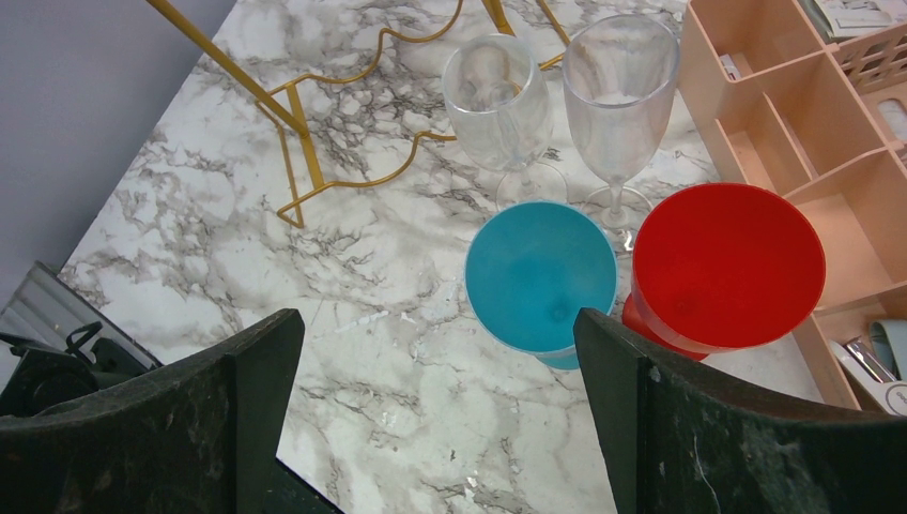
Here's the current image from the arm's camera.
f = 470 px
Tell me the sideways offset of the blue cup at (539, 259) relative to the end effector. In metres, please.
right: 0.061
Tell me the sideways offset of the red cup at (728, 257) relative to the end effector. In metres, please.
right: 0.146
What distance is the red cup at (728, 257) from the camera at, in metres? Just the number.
0.238
